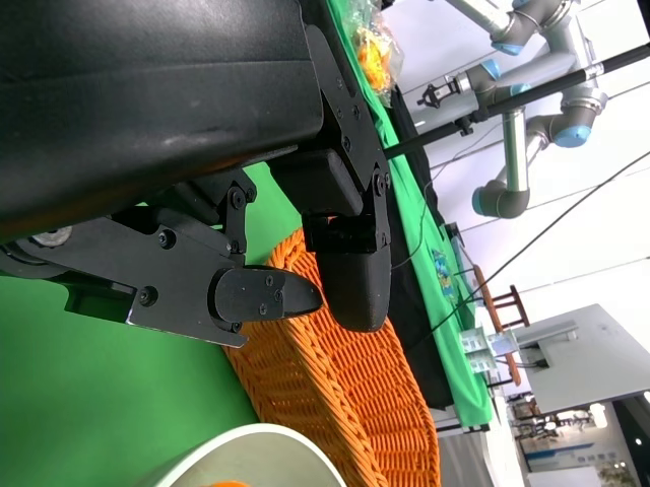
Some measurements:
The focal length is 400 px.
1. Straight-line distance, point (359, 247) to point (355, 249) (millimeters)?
~1 mm
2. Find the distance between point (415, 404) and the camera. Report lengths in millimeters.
~433 mm
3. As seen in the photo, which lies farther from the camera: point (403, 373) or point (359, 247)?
point (403, 373)
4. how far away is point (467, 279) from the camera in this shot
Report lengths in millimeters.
~1263 mm
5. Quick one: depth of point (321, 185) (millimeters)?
~114 mm
